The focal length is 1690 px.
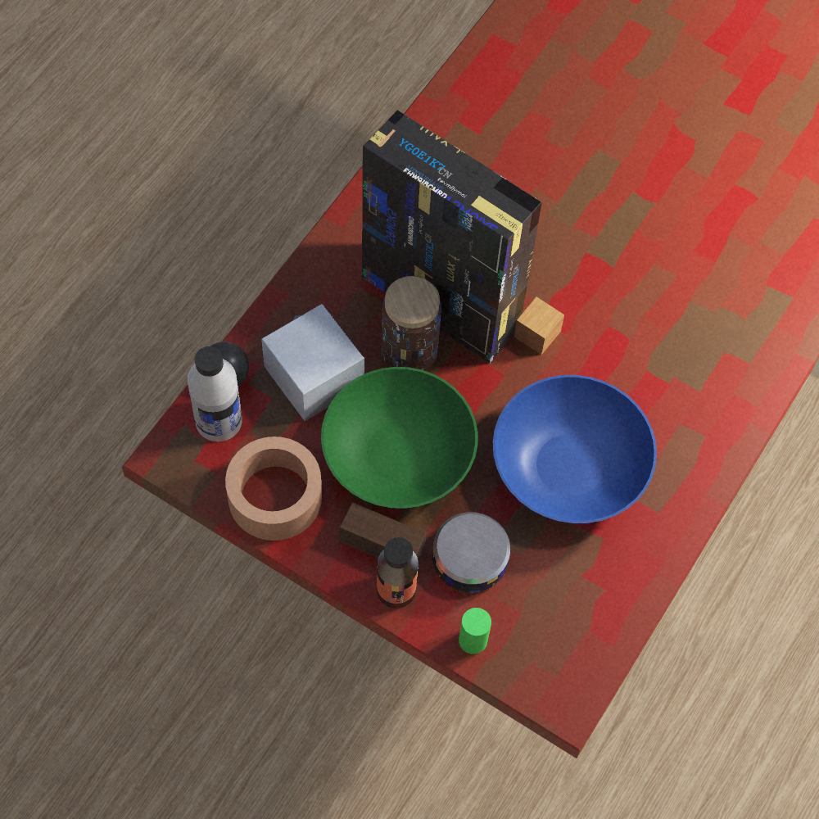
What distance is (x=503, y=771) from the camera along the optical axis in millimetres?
2676

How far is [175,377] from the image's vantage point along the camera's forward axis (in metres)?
2.974

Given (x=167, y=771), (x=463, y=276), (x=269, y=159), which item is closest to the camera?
(x=463, y=276)

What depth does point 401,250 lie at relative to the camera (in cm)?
192.1

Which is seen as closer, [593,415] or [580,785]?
[593,415]

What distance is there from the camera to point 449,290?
1.920 metres

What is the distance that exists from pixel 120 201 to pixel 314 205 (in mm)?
360

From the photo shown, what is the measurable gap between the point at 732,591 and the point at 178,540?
933 mm

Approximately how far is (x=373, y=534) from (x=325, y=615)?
96.4cm

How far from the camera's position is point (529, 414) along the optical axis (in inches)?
76.34

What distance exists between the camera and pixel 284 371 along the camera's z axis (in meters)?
1.908

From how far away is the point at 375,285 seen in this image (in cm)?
203.4

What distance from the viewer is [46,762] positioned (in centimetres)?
266.2

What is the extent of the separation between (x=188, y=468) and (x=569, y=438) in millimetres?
438

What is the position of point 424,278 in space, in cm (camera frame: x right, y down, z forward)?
(1.7, -15.1, 193.6)

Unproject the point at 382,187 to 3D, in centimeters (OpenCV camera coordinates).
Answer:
(-2.9, -24.2, 183.8)

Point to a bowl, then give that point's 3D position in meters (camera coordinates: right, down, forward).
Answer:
(399, 437), at (-0.012, 0.033, 1.942)

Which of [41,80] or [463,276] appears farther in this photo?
[41,80]
